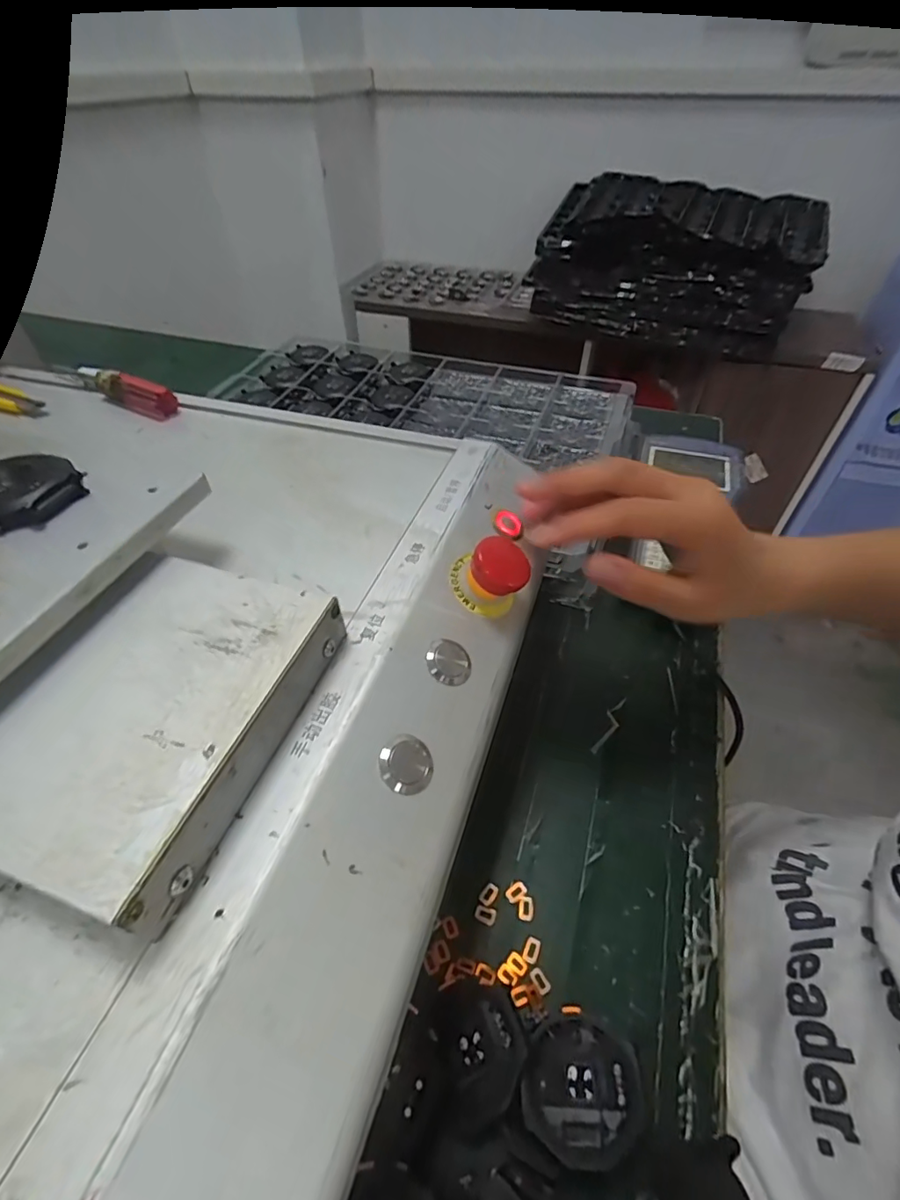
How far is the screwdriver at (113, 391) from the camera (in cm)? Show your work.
Edges: (52, 367), (178, 412)
Actual size across the view ≈ 9.7 cm
Apparent size = √((178 - 52)² + (412 - 367)²) = 134 px
Focal length ≈ 510 px
Distance = focal length × actual size / apparent size = 510 × 9.7 / 134 = 36.9 cm
